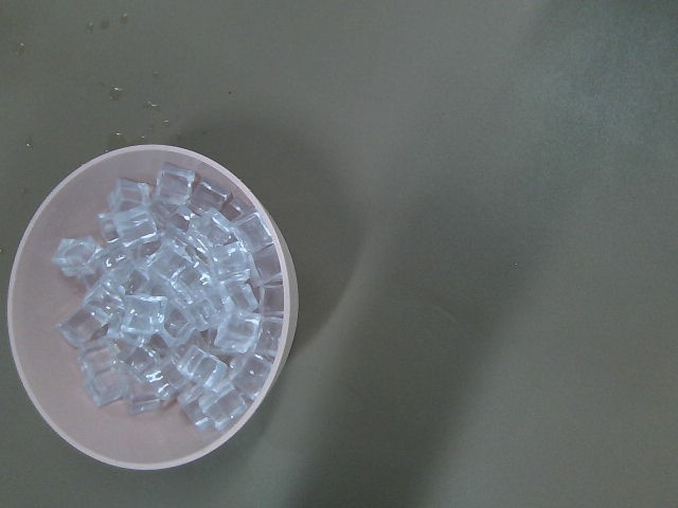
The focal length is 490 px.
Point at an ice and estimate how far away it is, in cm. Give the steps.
Position in the image: (78, 328)
Endpoints: (65, 338), (94, 315)
Size in pixels = √((94 − 65)² + (338 − 315)²) = 37 px
True size ≈ 2.7 cm
Depth = focal length × true size / size in pixels = 490 × 2.7 / 37 = 35.8 cm
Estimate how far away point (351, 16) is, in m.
0.383
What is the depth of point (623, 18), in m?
0.333
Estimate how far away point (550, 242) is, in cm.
33.3
